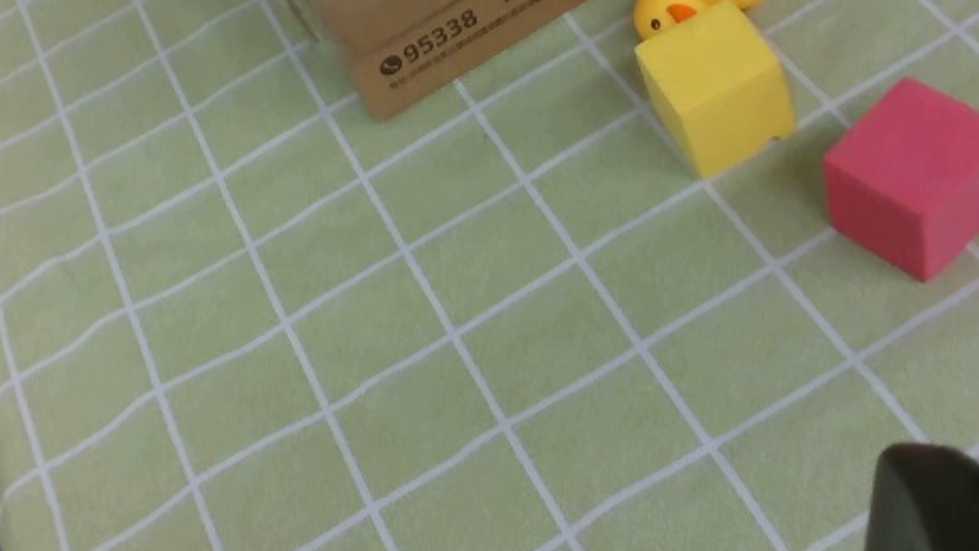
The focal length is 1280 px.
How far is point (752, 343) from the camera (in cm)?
40.2
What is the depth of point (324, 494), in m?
0.42
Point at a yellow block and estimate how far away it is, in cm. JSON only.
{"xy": [714, 73], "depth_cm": 41.7}
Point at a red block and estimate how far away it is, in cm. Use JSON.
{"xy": [918, 175], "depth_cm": 37.4}
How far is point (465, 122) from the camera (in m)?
0.49
